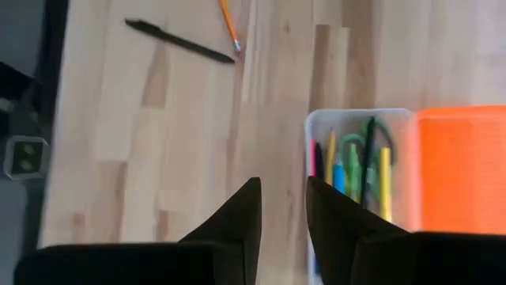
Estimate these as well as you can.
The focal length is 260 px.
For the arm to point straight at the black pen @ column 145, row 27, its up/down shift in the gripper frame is 3 in up.
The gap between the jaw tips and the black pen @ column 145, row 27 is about 12 in.
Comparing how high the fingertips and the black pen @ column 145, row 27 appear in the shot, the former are lower.
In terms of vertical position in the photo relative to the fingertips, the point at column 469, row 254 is further down.
